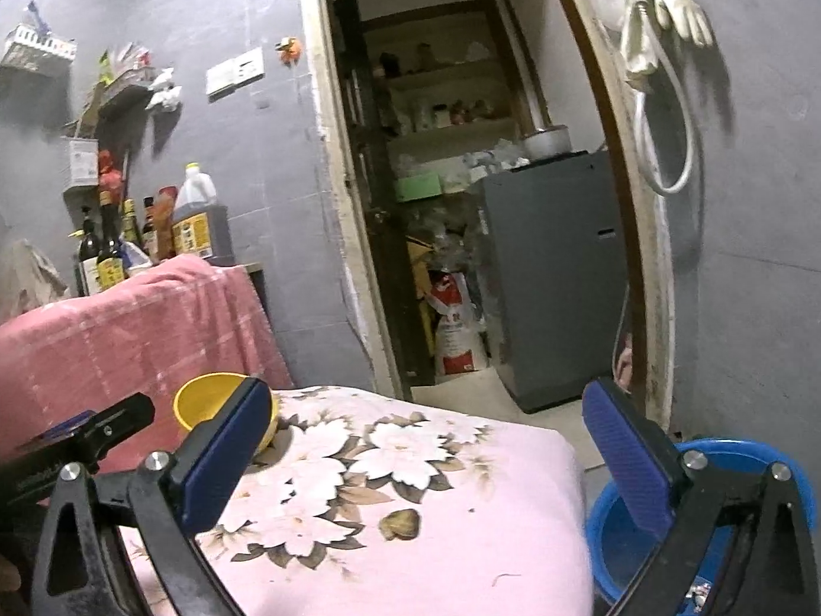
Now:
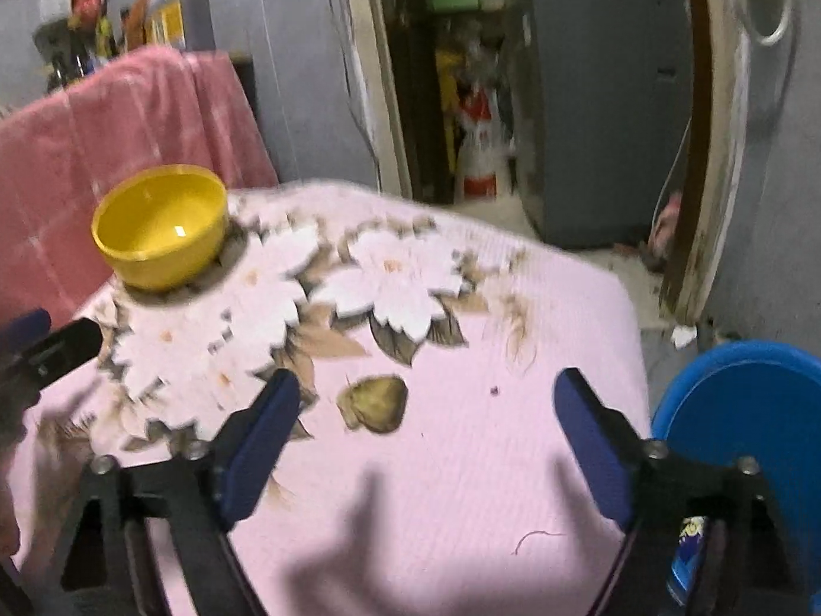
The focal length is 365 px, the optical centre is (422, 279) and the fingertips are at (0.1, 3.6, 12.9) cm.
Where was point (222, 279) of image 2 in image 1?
[280, 458]
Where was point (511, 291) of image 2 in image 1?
[478, 454]
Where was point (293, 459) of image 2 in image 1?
[356, 558]
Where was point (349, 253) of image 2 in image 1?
[371, 441]
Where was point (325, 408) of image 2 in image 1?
[371, 531]
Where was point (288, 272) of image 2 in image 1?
[330, 454]
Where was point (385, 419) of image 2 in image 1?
[409, 531]
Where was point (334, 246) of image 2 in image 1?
[359, 436]
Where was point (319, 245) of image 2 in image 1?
[349, 436]
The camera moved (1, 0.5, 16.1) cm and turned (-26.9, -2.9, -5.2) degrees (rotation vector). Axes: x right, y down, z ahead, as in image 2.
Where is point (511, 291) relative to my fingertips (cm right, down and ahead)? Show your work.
Same point in image 1: (478, 454)
Lens distortion: too large to triangulate
Depth by eye ~ 25.0 cm
Right of the camera = (x - centre x) * depth / focal length = (511 - 422) * 25.0 / 365 = 6.1 cm
Down from the camera = (y - centre y) * depth / focal length = (291 - 279) * 25.0 / 365 = 0.8 cm
From the fingertips = (right, down, depth) - fingertips = (6.1, 0.8, 25.0) - (0.1, 3.6, 12.9) = (6.0, -2.8, 12.1) cm
Would closing now pinch that exact spot? no
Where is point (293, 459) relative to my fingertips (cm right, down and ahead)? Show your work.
Same point in image 1: (356, 558)
Lens distortion: too large to triangulate
Depth by eye ~ 16.7 cm
Right of the camera ~ -6.8 cm
Down from the camera ~ 9.5 cm
From the fingertips = (right, down, depth) - fingertips = (-6.8, 9.5, 16.7) - (0.1, 3.6, 12.9) = (-6.9, 5.9, 3.8) cm
Would closing now pinch that exact spot? no
